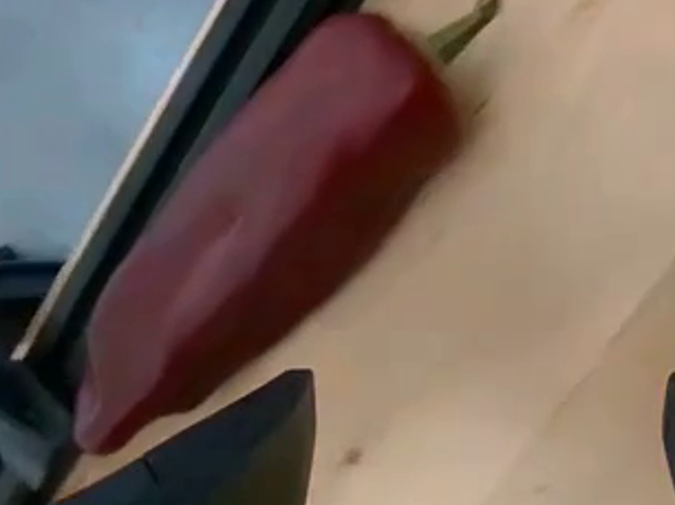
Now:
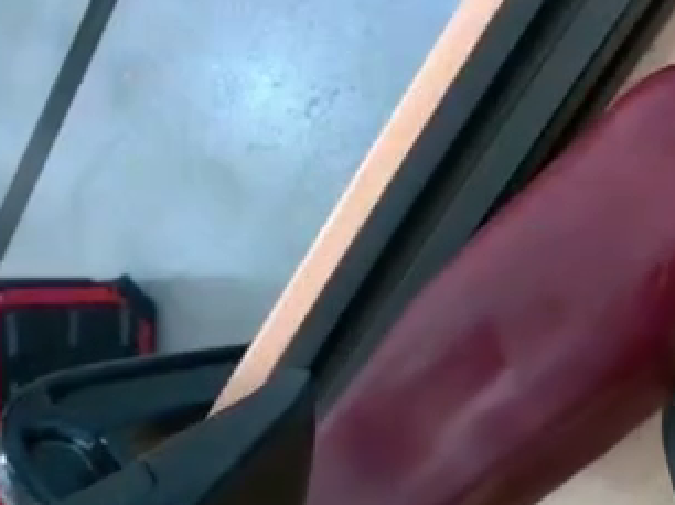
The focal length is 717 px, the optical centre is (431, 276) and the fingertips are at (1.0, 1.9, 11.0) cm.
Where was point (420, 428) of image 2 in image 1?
[180, 268]
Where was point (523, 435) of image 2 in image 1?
[245, 269]
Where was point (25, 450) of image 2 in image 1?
out of view
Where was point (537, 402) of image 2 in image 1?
[256, 249]
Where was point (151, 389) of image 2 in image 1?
out of view
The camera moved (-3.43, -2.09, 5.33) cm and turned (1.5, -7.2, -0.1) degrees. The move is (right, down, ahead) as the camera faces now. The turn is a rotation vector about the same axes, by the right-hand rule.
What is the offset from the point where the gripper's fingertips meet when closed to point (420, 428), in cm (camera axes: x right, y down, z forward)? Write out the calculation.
Match in image 1: (180, 268)
Lens distortion: small
Corrected for the turn = (180, 268) rotated by (-1.5, 7.2, 0.1) degrees = (277, 286)
Shift in x = 277 - 420 = -143 px
Pixels from centre = 277 - 431 = -154 px
Depth = (focal length * move right - pixels from centre * move ahead) / shift = (717 * (-3.43) - (-154) * 5.33) / (-143) = (-2459.31 - (-820.82)) / (-143) = -1638.49 / (-143) = 11.5 cm
Right of the camera = (x - centre x) * depth / focal length = (420 - 431) * 11.5 / 717 = -0.2 cm
Down from the camera = (y - centre y) * depth / focal length = (428 - 276) * 11.5 / 717 = 2.4 cm
From the fingertips = (right, down, depth) - fingertips = (-0.2, 2.4, 11.5) - (1.0, 1.9, 11.0) = (-1.2, 0.5, 0.5) cm
Is that point where the fingertips would close? yes
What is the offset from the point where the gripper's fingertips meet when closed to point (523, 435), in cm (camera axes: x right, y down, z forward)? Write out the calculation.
Match in image 1: (245, 269)
Lens distortion: small
Corrected for the turn = (245, 269) rotated by (-1.5, 7.2, 0.1) degrees = (339, 287)
Shift in x = 339 - 523 = -184 px
Pixels from centre = 339 - 431 = -92 px
Depth = (focal length * move right - pixels from centre * move ahead) / shift = (717 * (-3.43) - (-92) * 5.33) / (-184) = (-2459.31 - (-490.36)) / (-184) = -1968.95 / (-184) = 10.7 cm
Right of the camera = (x - centre x) * depth / focal length = (523 - 431) * 10.7 / 717 = 1.4 cm
Down from the camera = (y - centre y) * depth / focal length = (435 - 276) * 10.7 / 717 = 2.4 cm
From the fingertips = (right, down, depth) - fingertips = (1.4, 2.4, 10.7) - (1.0, 1.9, 11.0) = (0.4, 0.5, -0.3) cm
Is that point where the fingertips would close? yes
